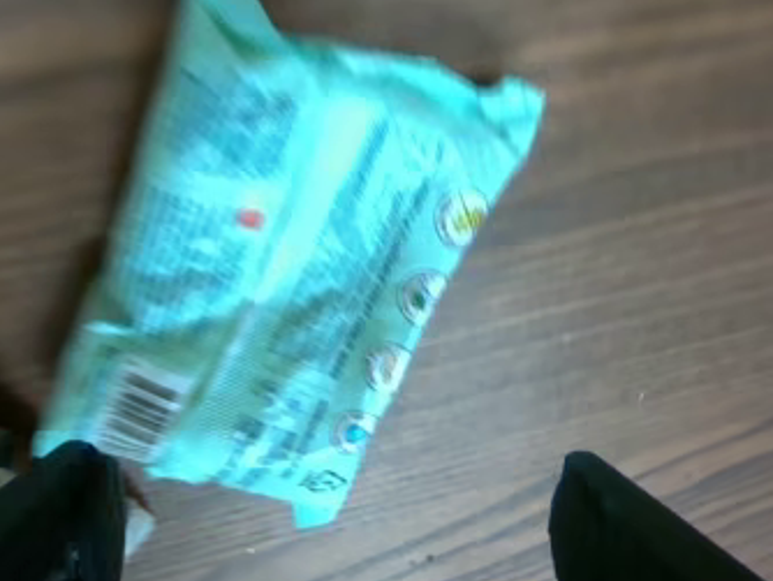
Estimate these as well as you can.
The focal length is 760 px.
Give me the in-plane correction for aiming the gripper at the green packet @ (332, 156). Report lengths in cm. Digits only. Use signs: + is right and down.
0.1, -1.6
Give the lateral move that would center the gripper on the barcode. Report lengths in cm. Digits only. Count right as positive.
-4.1
